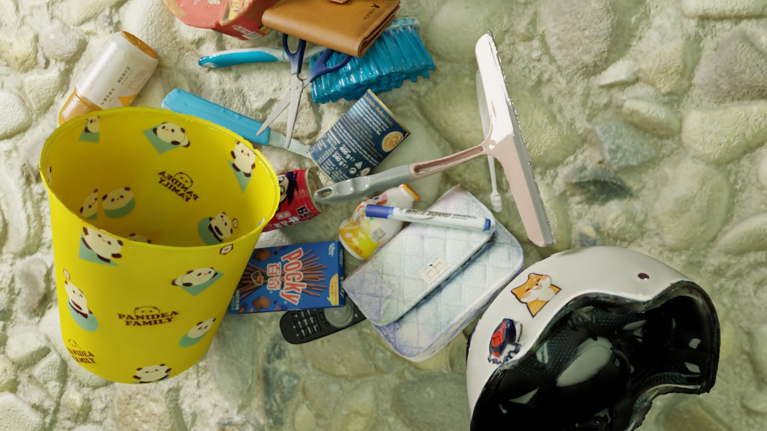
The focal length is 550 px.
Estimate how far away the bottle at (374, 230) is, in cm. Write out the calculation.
Edge pixels: (344, 248), (413, 189)
Real size across the line of sight ~ 11.3 cm
Size in the image = sqrt((413 - 344)**2 + (248 - 189)**2) = 91 px
Distance from the camera = focal length * real size / size in the image = 550 * 11.3 / 91 = 68.3 cm
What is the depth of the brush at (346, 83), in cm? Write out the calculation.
Edge pixels: (200, 66), (420, 25)
Real size across the line of sight ~ 28.8 cm
Size in the image = sqrt((420 - 200)**2 + (66 - 25)**2) = 224 px
Distance from the camera = focal length * real size / size in the image = 550 * 28.8 / 224 = 70.7 cm
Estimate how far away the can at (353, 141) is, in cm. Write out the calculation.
Edge pixels: (326, 174), (390, 110)
Real size across the line of sight ~ 11.2 cm
Size in the image = sqrt((390 - 326)**2 + (174 - 110)**2) = 91 px
Distance from the camera = focal length * real size / size in the image = 550 * 11.2 / 91 = 67.7 cm
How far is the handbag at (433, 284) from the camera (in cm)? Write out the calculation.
Edge pixels: (377, 332), (499, 223)
Real size across the line of sight ~ 19.2 cm
Size in the image = sqrt((499 - 377)**2 + (332 - 223)**2) = 164 px
Distance from the camera = focal length * real size / size in the image = 550 * 19.2 / 164 = 64.4 cm
